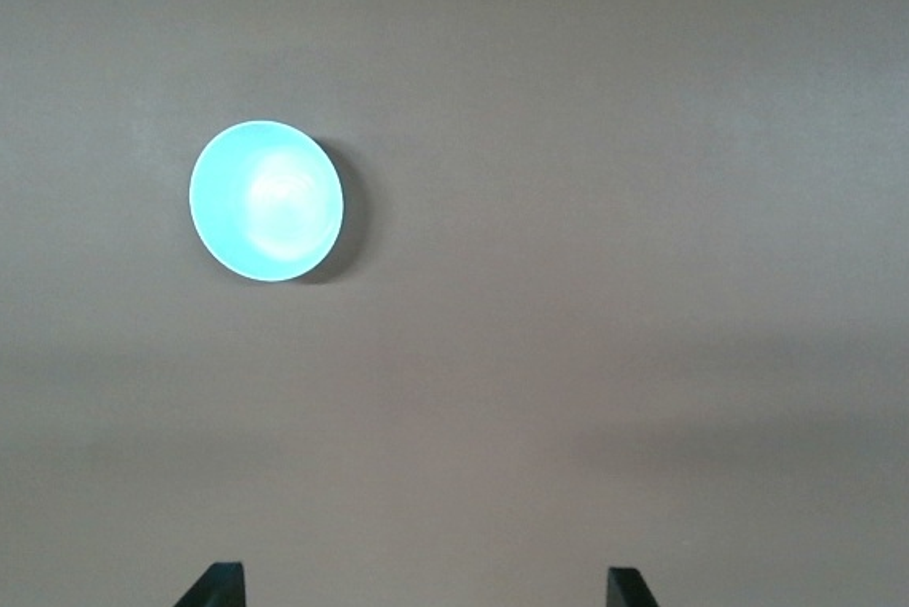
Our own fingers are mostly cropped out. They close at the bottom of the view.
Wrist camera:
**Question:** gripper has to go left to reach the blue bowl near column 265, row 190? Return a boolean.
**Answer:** true

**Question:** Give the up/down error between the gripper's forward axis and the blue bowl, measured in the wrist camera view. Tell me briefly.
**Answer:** 6.1 in up.

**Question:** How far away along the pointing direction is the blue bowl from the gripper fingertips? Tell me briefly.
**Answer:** 14.4 in more.

